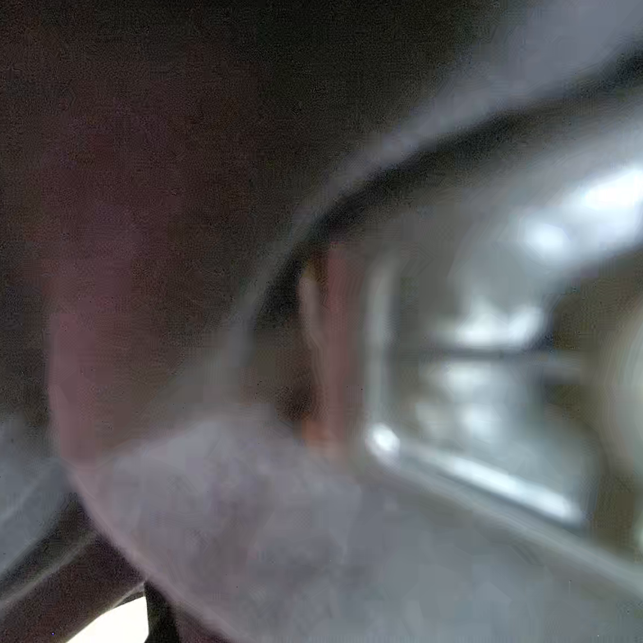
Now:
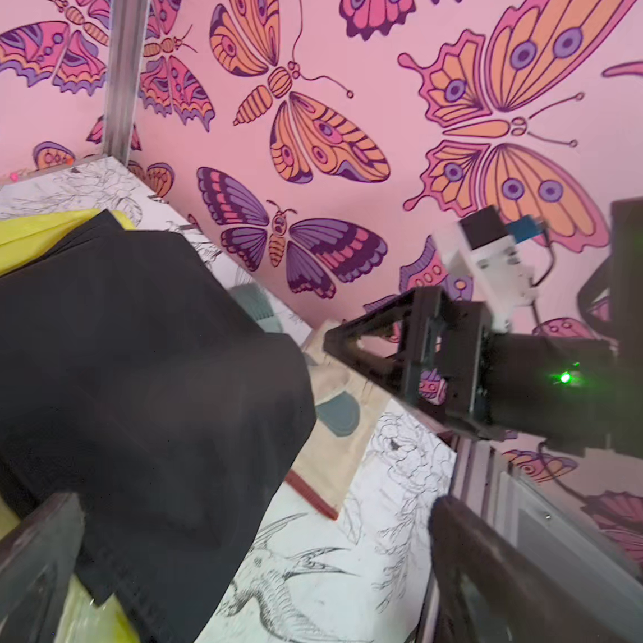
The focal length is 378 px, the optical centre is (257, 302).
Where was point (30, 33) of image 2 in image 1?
out of view
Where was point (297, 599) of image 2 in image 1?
out of view
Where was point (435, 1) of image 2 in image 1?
out of view
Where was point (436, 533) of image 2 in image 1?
on the gripper
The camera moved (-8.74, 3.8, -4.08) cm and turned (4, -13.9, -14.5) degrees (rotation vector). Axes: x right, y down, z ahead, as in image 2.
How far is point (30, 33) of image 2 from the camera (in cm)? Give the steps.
Same point in image 1: out of view, so can't triangulate
Estimated depth ≈ 47.5 cm
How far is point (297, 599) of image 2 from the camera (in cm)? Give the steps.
Same point in image 1: out of view, so can't triangulate
Estimated depth ≈ 34.7 cm
